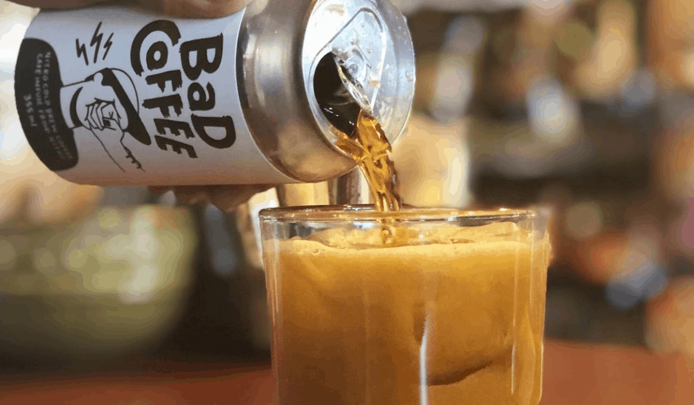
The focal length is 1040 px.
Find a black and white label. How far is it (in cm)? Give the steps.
Pixel: (137, 100)
Opposite edges: (17, 65), (291, 181)
Apparent span = sqrt((291 - 17)^2 + (181 - 65)^2) = 298 px
Physical span ≈ 10.8 cm
Distance = focal length * physical span / apparent span = 1040 * 10.8 / 298 = 37.7 cm
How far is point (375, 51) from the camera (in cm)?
38.0
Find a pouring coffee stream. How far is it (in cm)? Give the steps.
Pixel: (357, 130)
Opposite edges: (323, 58), (394, 210)
Apparent span = sqrt((394 - 323)^2 + (210 - 58)^2) = 168 px
Physical span ≈ 5.9 cm
Distance = focal length * physical span / apparent span = 1040 * 5.9 / 168 = 36.5 cm
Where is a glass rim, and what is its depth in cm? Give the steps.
Pixel: (392, 214)
Opposite edges: (259, 214), (536, 214)
Apparent span = 536 - 259 = 277 px
Physical span ≈ 8.7 cm
Distance = focal length * physical span / apparent span = 1040 * 8.7 / 277 = 32.7 cm
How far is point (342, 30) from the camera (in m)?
0.368
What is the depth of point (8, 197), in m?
0.468
